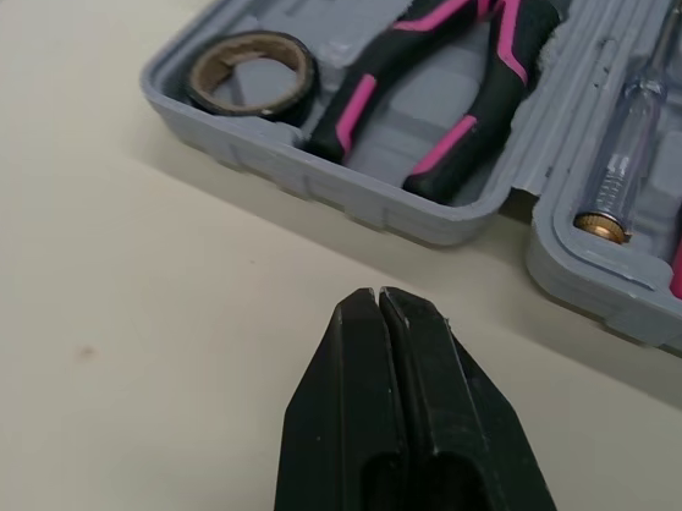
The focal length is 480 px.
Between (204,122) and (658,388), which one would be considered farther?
(204,122)

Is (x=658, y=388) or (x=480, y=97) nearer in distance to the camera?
(x=658, y=388)

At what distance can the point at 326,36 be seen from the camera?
0.172m

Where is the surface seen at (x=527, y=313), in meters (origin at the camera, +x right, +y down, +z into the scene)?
(0.049, 0.015, 0.128)

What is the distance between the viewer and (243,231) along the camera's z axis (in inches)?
5.72

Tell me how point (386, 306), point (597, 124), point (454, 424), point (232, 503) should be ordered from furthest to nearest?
point (597, 124), point (232, 503), point (386, 306), point (454, 424)

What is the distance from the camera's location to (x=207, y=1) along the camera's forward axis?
0.207m

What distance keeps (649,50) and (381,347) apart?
0.146 m

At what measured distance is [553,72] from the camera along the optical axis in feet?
0.474

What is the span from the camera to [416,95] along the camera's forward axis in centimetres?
15.8

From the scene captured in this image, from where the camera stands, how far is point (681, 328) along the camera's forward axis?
10.6 cm

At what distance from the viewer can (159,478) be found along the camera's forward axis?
113mm

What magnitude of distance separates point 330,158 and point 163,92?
0.059m

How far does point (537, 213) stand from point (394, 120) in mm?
59

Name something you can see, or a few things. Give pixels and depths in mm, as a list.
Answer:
- tool case (311, 174): 132 mm
- worktop (102, 329): 133 mm
- pliers (502, 91): 144 mm
- tape roll (249, 75): 162 mm
- tester screwdriver (622, 164): 132 mm

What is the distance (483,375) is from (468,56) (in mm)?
135

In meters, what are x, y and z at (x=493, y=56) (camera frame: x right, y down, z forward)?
(0.049, -0.063, 0.153)

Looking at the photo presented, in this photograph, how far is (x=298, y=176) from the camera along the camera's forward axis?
13.7 cm
